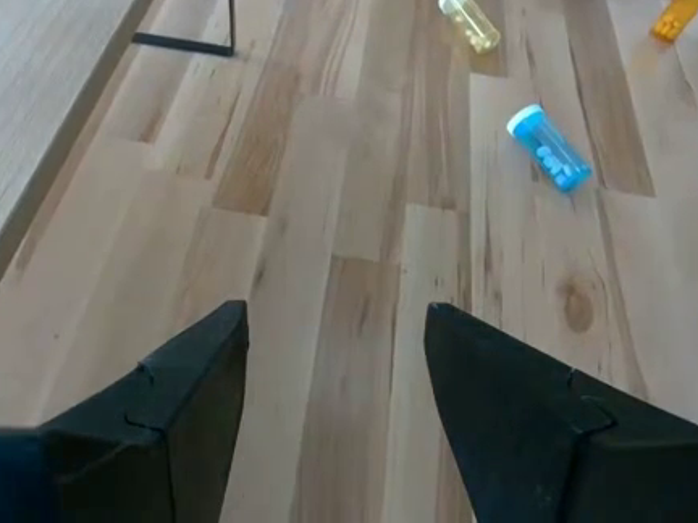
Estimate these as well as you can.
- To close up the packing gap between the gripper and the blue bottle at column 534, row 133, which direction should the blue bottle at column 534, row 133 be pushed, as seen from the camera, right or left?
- left
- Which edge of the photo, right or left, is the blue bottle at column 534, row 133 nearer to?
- right
